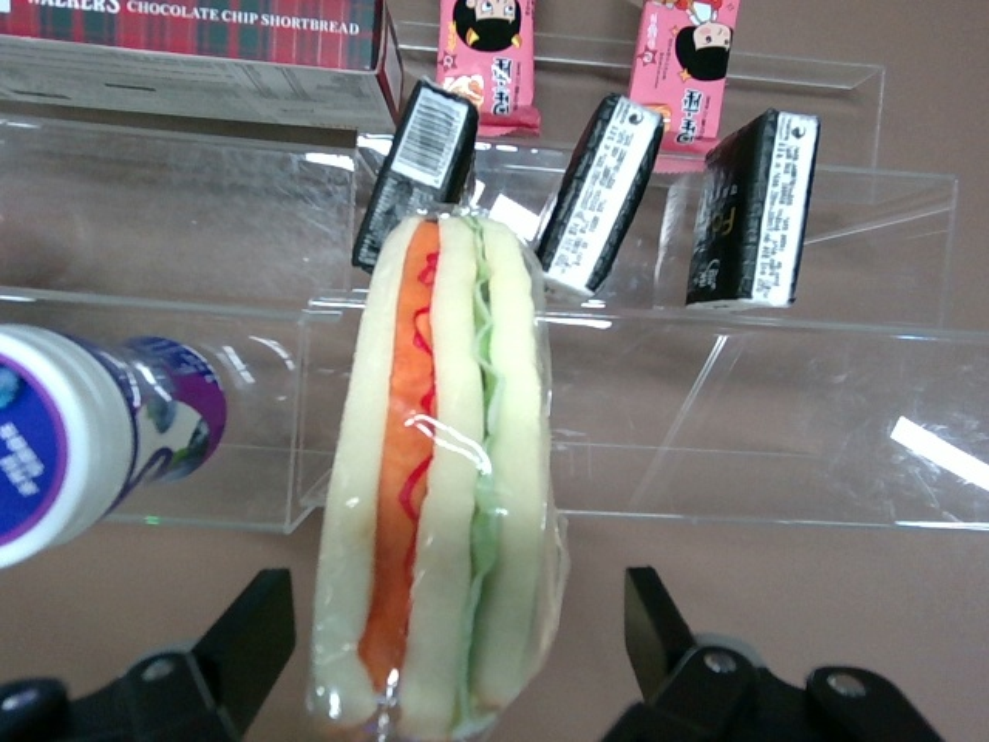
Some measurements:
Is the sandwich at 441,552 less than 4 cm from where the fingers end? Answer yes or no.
Yes
